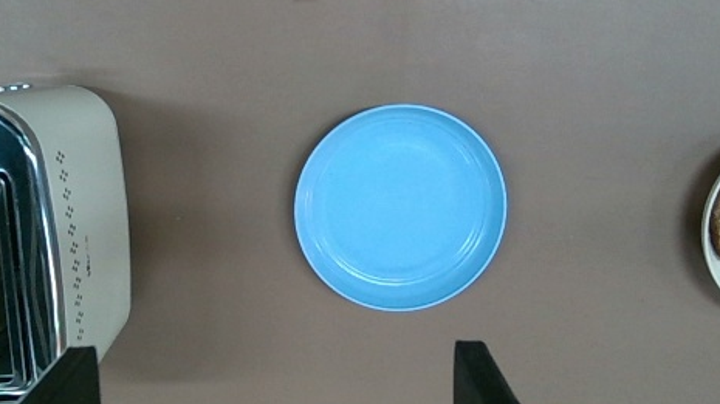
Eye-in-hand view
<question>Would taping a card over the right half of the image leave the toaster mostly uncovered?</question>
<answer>yes</answer>
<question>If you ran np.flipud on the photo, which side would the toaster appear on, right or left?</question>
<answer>left</answer>
